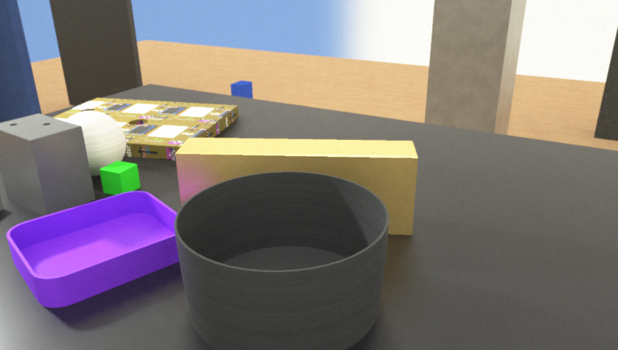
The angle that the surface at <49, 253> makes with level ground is 0 deg.
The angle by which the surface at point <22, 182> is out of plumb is 0 deg.
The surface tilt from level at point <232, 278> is 89 deg.
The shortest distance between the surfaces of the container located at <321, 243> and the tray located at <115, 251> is 1 inch.
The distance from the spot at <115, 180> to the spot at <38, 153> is 3 inches.
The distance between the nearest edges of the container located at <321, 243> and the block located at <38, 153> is 7 inches.
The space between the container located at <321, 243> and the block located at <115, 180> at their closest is 6 inches.
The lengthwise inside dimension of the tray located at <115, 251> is 4 inches.
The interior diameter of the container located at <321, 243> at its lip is 5 inches.
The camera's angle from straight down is 67 deg.
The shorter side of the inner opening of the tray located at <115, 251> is 4 inches.
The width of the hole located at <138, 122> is 1 inch.
